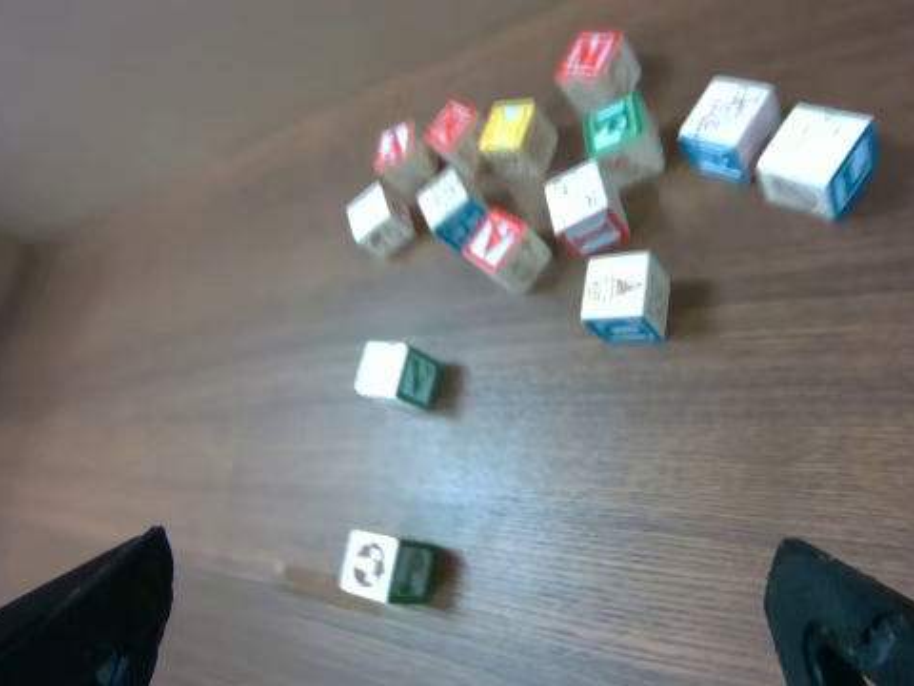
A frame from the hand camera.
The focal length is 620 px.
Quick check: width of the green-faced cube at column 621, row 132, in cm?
3.1
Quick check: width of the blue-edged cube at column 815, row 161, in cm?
4.1
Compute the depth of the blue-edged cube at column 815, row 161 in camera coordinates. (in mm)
243
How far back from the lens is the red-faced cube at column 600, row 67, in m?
0.326
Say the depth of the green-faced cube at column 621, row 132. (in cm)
30.3
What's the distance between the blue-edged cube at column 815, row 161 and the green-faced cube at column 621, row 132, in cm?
9.2
